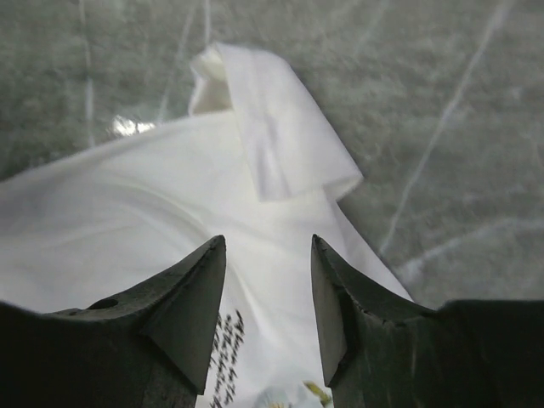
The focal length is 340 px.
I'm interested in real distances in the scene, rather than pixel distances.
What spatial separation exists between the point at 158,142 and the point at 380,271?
0.657 ft

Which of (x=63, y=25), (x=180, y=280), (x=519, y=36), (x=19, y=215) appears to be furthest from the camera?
(x=19, y=215)

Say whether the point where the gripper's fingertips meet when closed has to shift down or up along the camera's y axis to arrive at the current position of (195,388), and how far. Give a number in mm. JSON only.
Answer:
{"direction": "down", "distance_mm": 37}

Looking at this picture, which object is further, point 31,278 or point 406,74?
point 31,278

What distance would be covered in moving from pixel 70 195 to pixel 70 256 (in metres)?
0.052

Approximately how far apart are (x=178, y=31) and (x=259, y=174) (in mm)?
129

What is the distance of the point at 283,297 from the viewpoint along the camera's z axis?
0.857 feet

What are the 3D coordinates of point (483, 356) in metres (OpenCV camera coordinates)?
(0.019, 0.014, 0.031)

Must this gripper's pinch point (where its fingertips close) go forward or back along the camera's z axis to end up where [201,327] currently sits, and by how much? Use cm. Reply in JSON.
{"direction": "back", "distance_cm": 4.4}

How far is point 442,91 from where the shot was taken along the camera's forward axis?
237mm

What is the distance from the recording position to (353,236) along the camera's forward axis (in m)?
0.257

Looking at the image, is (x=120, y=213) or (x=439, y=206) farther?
(x=120, y=213)

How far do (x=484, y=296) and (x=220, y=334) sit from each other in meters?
0.207

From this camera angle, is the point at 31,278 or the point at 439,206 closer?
the point at 439,206

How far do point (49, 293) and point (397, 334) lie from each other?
0.333 m

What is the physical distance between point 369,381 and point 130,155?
0.255 meters

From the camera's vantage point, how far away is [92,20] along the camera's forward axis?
0.255m

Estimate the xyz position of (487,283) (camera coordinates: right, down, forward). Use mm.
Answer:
(158, 62, 251)

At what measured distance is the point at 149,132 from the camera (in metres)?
0.262

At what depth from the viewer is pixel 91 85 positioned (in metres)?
0.262

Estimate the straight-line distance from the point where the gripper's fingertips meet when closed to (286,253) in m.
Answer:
0.115

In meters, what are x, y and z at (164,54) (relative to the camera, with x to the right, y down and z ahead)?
(-0.087, -0.112, 0.253)

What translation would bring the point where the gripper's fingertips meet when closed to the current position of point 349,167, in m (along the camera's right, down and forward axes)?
(0.056, -0.043, 0.089)

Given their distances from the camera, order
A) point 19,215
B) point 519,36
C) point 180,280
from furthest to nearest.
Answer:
1. point 19,215
2. point 519,36
3. point 180,280

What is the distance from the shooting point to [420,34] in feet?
0.765

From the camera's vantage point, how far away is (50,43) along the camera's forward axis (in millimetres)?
261

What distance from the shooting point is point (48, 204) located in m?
0.279
